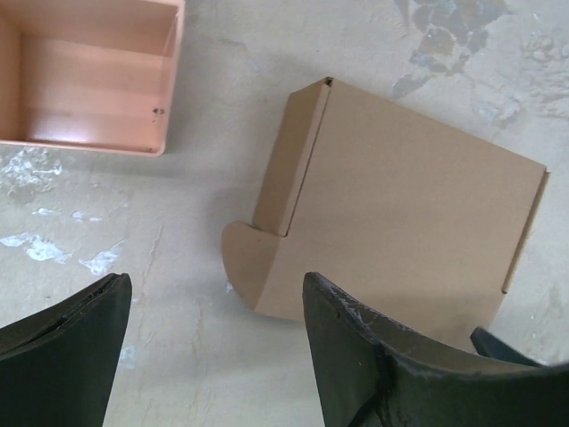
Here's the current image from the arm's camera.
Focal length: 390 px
- the box at (396, 207) horizontal offset from tool tip: Right: 104mm.
- forward reach from the gripper tips to the box at (396, 207): 76mm.
